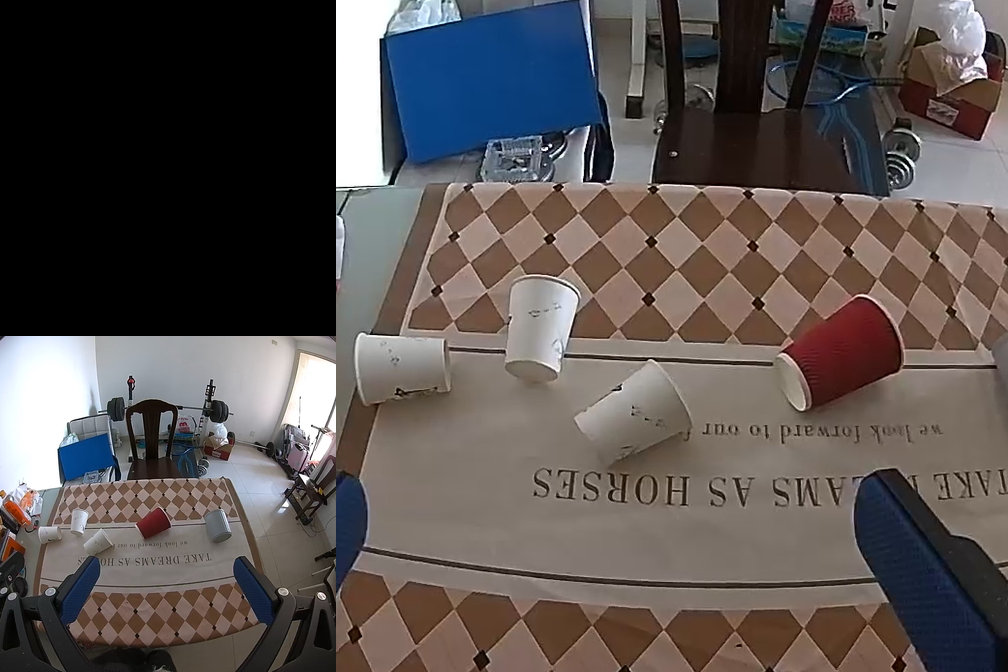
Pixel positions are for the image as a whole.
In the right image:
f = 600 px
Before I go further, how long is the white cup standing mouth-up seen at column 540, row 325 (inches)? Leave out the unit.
4.1
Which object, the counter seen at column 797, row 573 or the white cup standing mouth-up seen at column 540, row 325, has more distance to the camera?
white cup standing mouth-up
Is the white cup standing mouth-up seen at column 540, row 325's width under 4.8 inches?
yes
